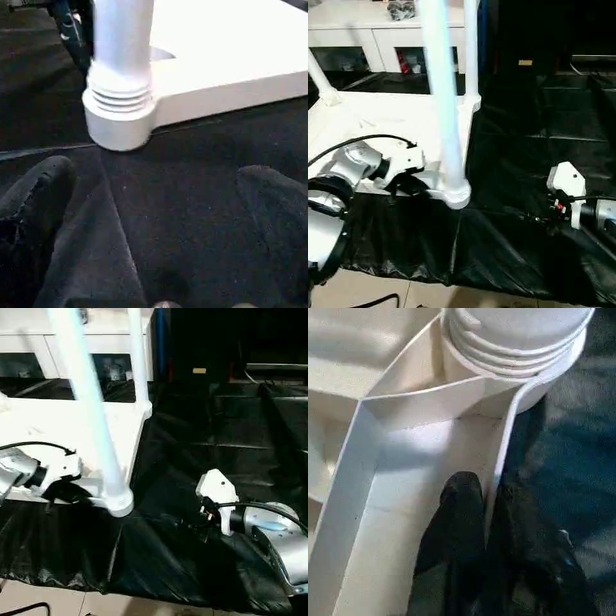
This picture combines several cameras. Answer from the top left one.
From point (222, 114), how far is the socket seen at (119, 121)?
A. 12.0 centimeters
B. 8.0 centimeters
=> A. 12.0 centimeters
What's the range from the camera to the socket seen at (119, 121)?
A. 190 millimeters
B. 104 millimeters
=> A. 190 millimeters
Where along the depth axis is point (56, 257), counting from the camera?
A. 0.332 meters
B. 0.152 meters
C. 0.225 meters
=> B. 0.152 meters
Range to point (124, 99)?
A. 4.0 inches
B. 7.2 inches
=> B. 7.2 inches
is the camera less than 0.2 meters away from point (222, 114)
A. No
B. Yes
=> A. No
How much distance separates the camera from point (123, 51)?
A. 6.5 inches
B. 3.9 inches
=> A. 6.5 inches
